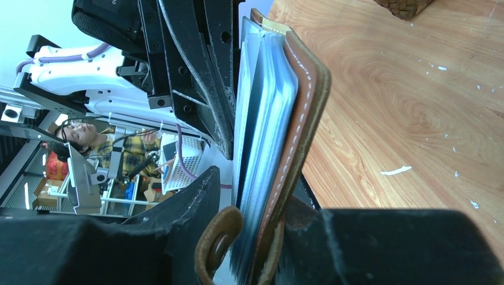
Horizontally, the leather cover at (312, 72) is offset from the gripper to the right.
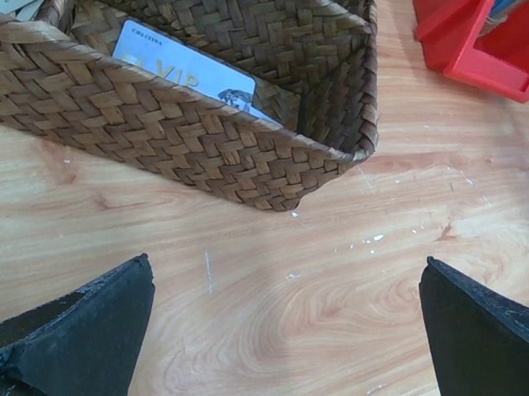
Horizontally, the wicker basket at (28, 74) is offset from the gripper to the left.
